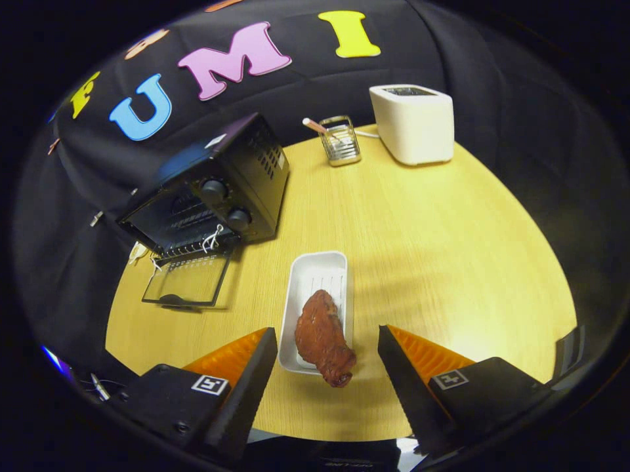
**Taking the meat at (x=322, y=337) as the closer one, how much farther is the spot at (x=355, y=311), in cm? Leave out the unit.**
5.6

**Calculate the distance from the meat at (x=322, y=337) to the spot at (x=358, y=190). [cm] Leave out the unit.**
30.7

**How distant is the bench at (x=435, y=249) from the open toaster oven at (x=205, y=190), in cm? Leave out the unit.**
31.8

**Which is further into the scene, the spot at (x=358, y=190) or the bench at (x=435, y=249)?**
spot at (x=358, y=190)

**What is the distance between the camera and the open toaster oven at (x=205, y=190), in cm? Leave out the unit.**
25.8

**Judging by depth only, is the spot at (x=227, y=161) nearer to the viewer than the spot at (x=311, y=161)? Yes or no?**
Yes

